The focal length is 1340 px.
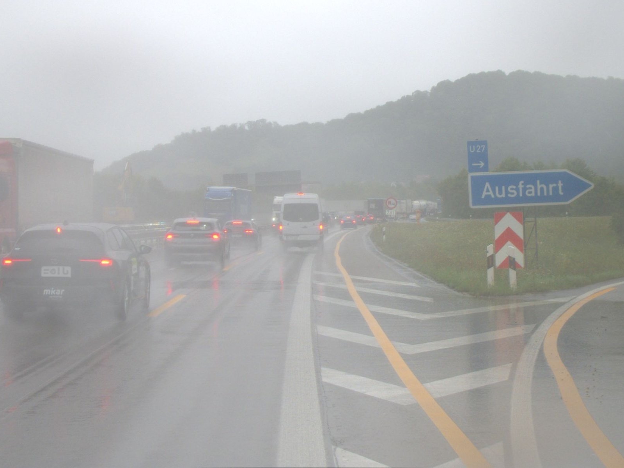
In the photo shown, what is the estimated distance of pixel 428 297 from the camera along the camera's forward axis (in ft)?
94.3

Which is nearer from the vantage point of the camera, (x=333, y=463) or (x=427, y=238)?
(x=333, y=463)

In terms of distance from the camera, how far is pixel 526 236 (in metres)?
28.5

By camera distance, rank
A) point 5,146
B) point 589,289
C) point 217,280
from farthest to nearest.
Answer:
point 5,146, point 217,280, point 589,289

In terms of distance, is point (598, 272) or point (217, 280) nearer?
point (598, 272)

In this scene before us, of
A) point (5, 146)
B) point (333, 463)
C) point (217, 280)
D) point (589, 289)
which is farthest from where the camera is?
point (5, 146)

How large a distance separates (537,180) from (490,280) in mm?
8885

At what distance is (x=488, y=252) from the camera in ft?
94.0

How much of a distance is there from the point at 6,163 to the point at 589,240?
19.6m

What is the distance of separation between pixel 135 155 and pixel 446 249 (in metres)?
12.1

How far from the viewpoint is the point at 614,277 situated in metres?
31.2

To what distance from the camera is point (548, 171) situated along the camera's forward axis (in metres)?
36.8

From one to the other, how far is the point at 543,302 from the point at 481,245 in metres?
1.77

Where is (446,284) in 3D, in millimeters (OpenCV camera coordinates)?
(2893, 1074, 28717)

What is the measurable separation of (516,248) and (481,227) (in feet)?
2.87

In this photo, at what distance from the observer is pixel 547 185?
1446 inches

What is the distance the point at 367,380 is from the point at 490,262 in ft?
11.9

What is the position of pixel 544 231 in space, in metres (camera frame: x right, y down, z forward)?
(4.93, -0.05, 28.42)

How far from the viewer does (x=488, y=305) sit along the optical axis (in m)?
28.6

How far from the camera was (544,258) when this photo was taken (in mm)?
28449

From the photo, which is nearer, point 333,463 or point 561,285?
point 333,463

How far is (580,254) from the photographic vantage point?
1113 inches

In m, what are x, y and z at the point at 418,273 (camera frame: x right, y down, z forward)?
(2.28, 0.85, 28.76)
